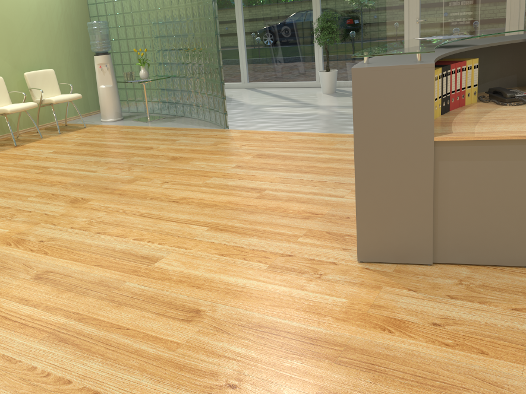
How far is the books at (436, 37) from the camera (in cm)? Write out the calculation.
Edges: (420, 38), (448, 38)
Actual size ≈ 18.1 cm
Size in pixels = 448 − 420 = 28 px
Focal length ≈ 530 px
Distance from the camera = focal length × actual size / size in pixels = 530 × 18.1 / 28 = 342.6 cm
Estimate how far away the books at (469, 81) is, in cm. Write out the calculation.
Edges: (468, 58), (475, 103)
Actual size ≈ 29.9 cm
Size in pixels = √((475 − 468)² + (103 − 58)²) = 46 px
Distance from the camera = focal length × actual size / size in pixels = 530 × 29.9 / 46 = 344.5 cm
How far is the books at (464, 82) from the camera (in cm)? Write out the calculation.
Edges: (460, 59), (460, 106)
Actual size ≈ 30.9 cm
Size in pixels = 106 − 59 = 47 px
Distance from the camera = focal length × actual size / size in pixels = 530 × 30.9 / 47 = 348.4 cm
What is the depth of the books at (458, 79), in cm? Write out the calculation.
Edges: (448, 60), (463, 106)
Actual size ≈ 31.3 cm
Size in pixels = √((463 − 448)² + (106 − 60)²) = 48 px
Distance from the camera = focal length × actual size / size in pixels = 530 × 31.3 / 48 = 345.6 cm
